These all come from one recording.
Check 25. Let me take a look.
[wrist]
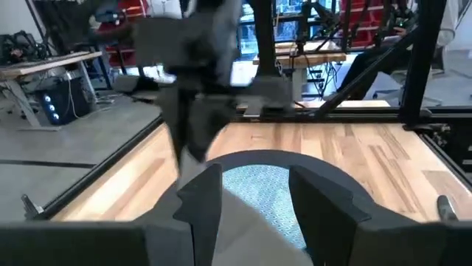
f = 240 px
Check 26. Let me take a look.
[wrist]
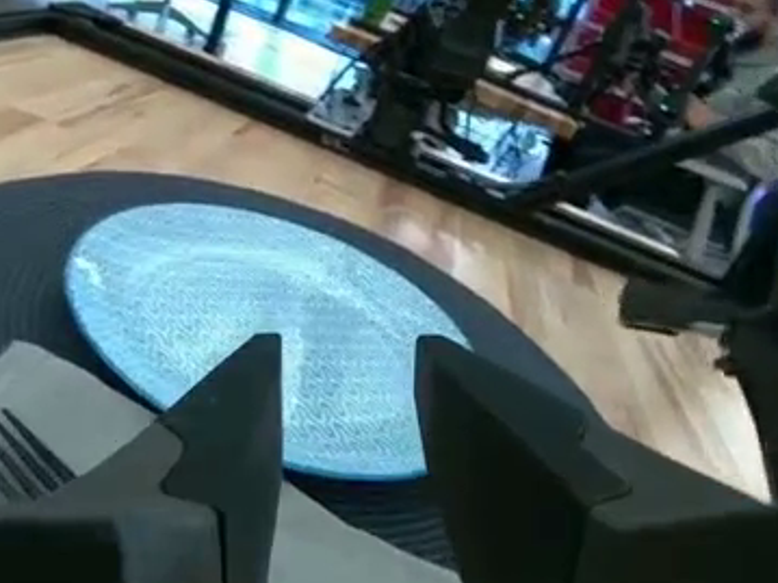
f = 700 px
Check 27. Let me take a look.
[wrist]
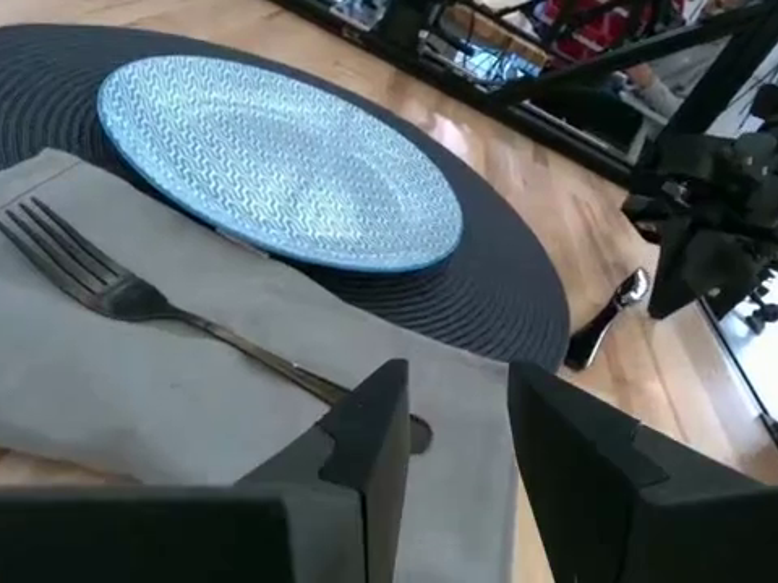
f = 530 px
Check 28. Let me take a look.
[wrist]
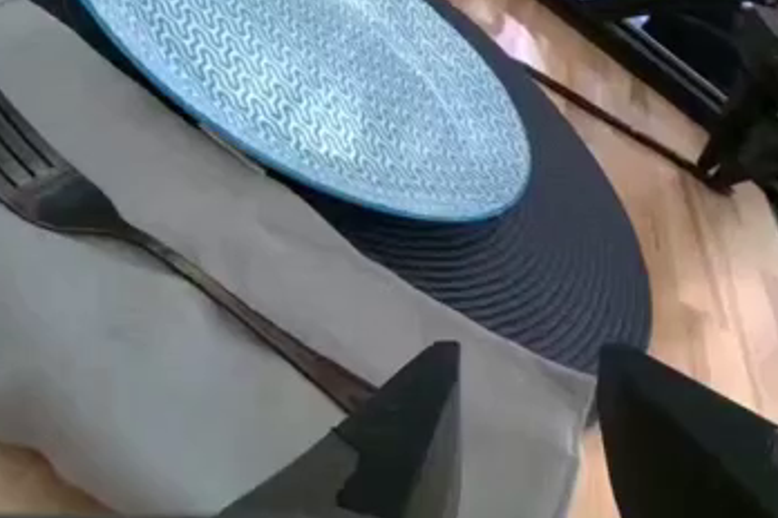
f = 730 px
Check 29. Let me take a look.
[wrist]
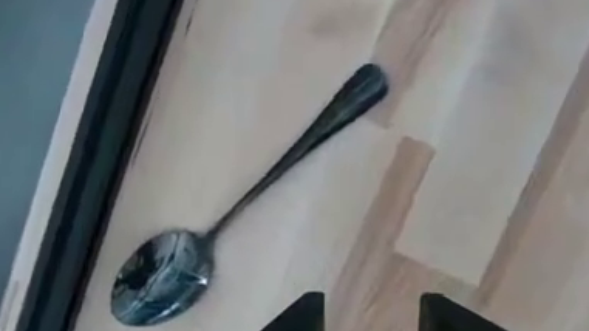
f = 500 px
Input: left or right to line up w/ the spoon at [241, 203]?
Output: Left
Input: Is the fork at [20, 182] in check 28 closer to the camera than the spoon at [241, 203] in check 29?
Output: Yes
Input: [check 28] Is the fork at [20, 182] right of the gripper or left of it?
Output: Left
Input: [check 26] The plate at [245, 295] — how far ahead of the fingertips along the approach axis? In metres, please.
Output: 0.242 metres
